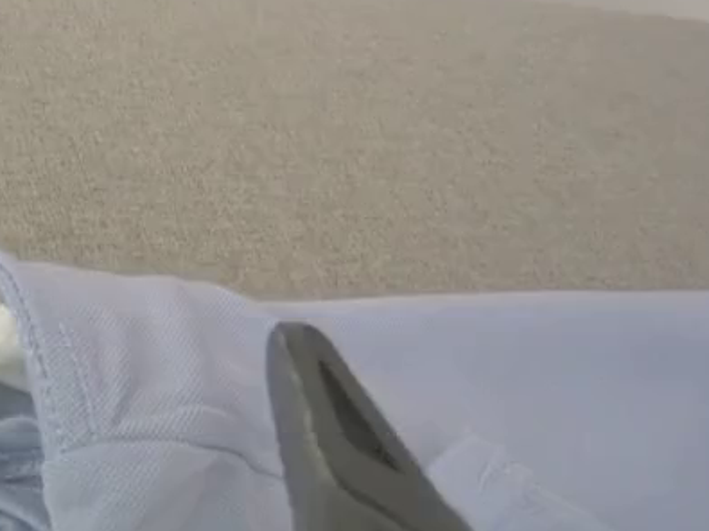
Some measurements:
Q1. how far the spot at pixel (218,479) from the spot at pixel (119,521)
(Unit: centimeters) Tell me briefly.
A1. Approximately 2.4 cm.

Q2. For this photo, is the spot at pixel (562,144) or the spot at pixel (481,223) closer to the camera? Tell me briefly.
A2. The spot at pixel (481,223) is nearer the lens.

Q3. Range to the spot at pixel (639,447) (centimeters)? Tell me briefly.
A3. The camera is 29.0 cm from the spot at pixel (639,447).

Q4. I'd like the distance from the camera to the spot at pixel (471,133). (Unit: centimeters) Tell me briefly.
A4. It's about 36.9 cm away.

Q5. the camera and the spot at pixel (218,479) less than 40 cm apart?
A5. Yes.

Q6. At what distance from the camera does the spot at pixel (119,521) appear (centimeters)? Tell me briefly.
A6. Close to 16.3 cm.

Q7. Is the gap between the camera and the spot at pixel (112,162) smaller than 50 cm?
A7. Yes.

